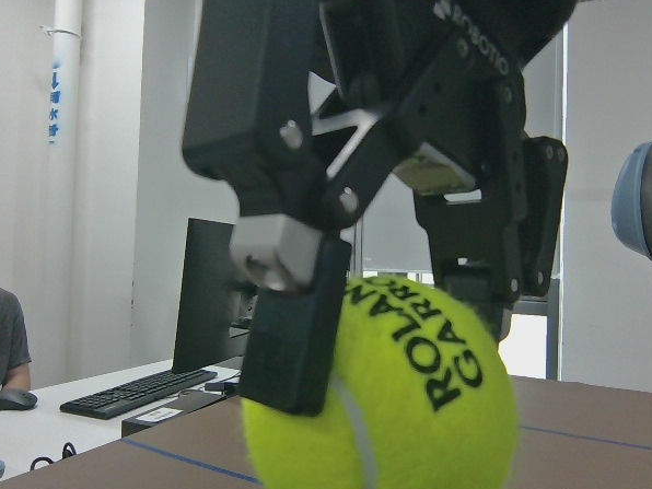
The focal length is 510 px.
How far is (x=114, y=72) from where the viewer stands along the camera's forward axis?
8.032 feet

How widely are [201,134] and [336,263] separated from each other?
3.8 centimetres

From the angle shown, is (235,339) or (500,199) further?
(235,339)

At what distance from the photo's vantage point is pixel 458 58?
0.137m

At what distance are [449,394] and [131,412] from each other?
124.6 cm

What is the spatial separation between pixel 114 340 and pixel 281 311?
8.198 feet

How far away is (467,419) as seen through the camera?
0.105 meters

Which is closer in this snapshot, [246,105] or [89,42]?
[246,105]

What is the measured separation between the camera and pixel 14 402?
1.184 meters

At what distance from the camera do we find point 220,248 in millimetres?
1133

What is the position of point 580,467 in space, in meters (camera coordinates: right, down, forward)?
(0.351, 0.308, 0.694)

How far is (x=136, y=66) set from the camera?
7.869 feet

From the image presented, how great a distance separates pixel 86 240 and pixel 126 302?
1.271 feet

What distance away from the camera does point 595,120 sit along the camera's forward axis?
7.595ft

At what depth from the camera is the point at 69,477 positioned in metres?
0.624

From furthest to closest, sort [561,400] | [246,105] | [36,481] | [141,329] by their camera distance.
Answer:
[141,329] > [561,400] > [36,481] > [246,105]

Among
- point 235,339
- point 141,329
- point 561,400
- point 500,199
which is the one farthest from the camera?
point 141,329

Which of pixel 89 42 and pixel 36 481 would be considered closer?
pixel 36 481

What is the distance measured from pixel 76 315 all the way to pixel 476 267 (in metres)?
2.630

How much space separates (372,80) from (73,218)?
8.770 feet

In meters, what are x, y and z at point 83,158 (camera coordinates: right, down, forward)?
(-1.183, -0.422, 2.494)

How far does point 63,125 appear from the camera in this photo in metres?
2.416

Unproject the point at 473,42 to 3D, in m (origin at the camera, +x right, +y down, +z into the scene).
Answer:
(0.042, -0.058, 0.145)
